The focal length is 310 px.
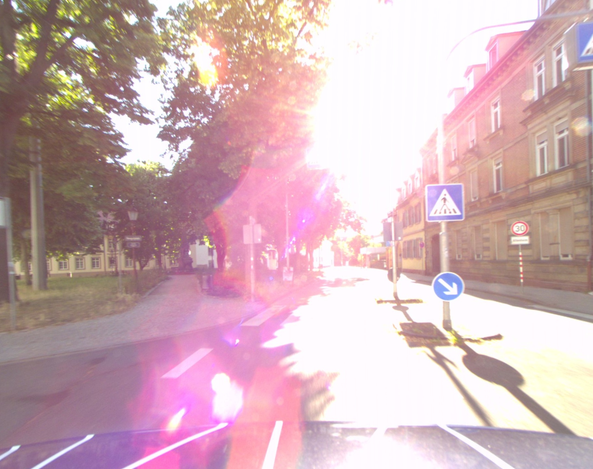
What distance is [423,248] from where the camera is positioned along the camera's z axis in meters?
30.5

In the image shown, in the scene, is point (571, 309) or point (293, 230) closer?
point (571, 309)

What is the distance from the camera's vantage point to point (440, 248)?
29.0 metres

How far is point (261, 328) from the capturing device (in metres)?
8.10

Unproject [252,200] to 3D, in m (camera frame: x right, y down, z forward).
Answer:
(-1.90, -1.36, 13.25)

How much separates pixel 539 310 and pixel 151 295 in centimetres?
1457

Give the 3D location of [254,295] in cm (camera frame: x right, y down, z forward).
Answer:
(-169, 239, 1198)

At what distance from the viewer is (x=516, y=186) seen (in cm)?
1682

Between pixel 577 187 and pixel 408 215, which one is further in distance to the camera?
pixel 408 215

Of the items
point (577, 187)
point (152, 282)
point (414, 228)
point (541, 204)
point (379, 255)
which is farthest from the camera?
point (379, 255)

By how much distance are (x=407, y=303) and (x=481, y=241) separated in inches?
493

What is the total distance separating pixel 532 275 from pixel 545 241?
164cm

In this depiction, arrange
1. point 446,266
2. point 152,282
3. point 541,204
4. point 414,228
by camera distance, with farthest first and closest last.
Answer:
point 414,228 > point 446,266 > point 152,282 > point 541,204

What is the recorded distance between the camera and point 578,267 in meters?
12.8

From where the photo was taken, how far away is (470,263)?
21.4 meters

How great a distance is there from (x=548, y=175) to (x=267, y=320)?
44.6 feet

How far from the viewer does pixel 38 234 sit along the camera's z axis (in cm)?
1421

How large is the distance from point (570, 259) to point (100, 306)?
1798 centimetres

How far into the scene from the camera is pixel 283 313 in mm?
10316

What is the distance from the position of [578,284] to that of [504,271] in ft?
16.3

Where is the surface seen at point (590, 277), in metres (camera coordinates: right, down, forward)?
(10.74, 1.62, 12.12)

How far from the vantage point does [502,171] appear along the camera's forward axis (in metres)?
18.4

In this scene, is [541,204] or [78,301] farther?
[541,204]
